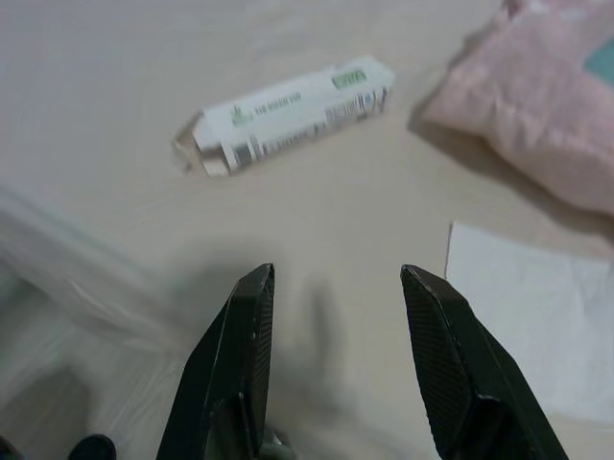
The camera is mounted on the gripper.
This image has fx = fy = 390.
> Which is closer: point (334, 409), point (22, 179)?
point (334, 409)
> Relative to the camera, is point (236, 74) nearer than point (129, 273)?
no
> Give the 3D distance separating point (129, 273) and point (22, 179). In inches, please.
4.5 inches
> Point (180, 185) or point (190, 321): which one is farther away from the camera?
point (180, 185)
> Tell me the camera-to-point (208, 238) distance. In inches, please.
10.0 inches
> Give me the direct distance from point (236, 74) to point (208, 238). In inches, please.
5.8 inches
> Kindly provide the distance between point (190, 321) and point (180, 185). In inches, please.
3.7 inches
